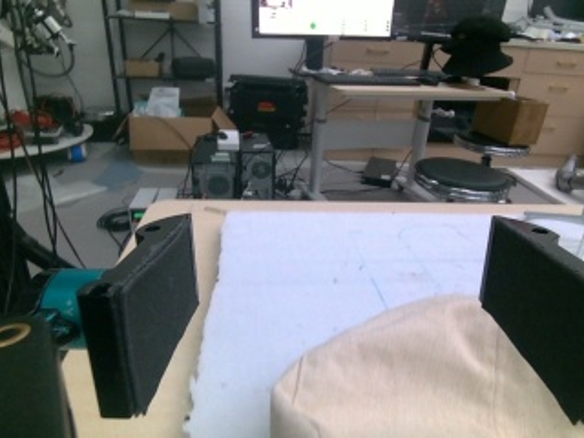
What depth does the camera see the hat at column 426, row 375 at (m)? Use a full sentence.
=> The distance from the camera to the hat at column 426, row 375 is 0.199m.
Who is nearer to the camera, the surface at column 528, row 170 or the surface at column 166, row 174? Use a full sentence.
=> Measured from the camera, the closer of the surface at column 528, row 170 and the surface at column 166, row 174 is the surface at column 166, row 174.
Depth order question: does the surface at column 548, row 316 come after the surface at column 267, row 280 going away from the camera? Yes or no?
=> no
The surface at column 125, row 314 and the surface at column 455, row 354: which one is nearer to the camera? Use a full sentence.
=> Comparing the surface at column 125, row 314 and the surface at column 455, row 354, the smaller distance from the camera belongs to the surface at column 125, row 314.
